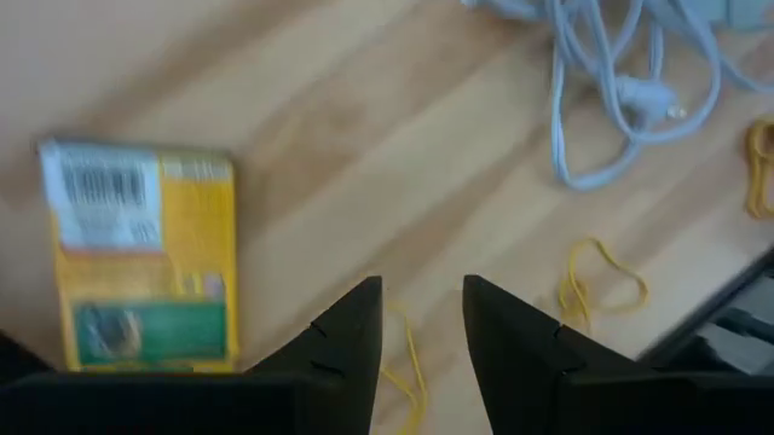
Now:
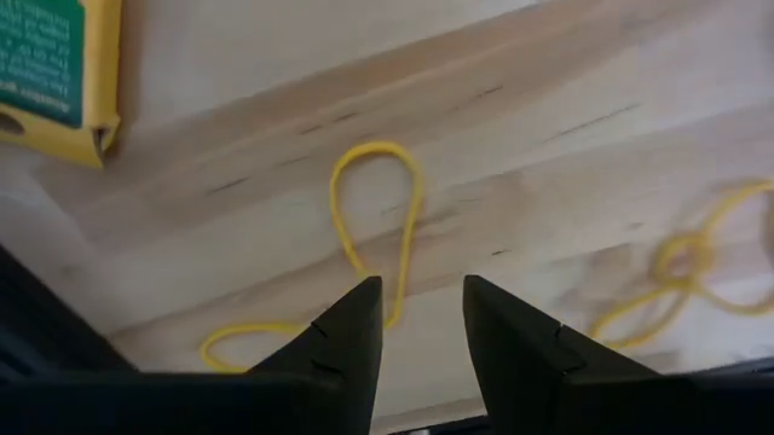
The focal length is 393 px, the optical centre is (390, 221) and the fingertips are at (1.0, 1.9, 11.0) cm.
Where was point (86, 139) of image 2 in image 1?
[227, 363]
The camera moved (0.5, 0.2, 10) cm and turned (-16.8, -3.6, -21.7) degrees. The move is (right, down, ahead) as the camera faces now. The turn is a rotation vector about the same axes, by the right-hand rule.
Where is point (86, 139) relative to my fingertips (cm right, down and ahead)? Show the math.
Same point in image 1: (227, 363)
Lens distortion: small
With the camera's turn undone = (227, 363) rotated by (16.8, 3.6, 21.7) degrees = (243, 182)
Parallax in x = 243 - 86 = 157 px
Pixels from centre = 243 - 390 = -147 px
Depth = (focal length * move right - pixels from centre * move ahead) / parallax = (393 * 0.5 - (-147) * 10) / 157 = (196.5 - (-1470)) / 157 = 1666.5 / 157 = 10.6 cm
Right of the camera = (x - centre x) * depth / focal length = (86 - 390) * 10.6 / 393 = -8.2 cm
Down from the camera = (y - centre y) * depth / focal length = (139 - 221) * 10.6 / 393 = -2.2 cm
Offset = (right, down, depth) - fingertips = (-8.2, -2.2, 10.6) - (1.0, 1.9, 11.0) = (-9.2, -4.1, -0.4) cm
Would closing now pinch that exact spot? no
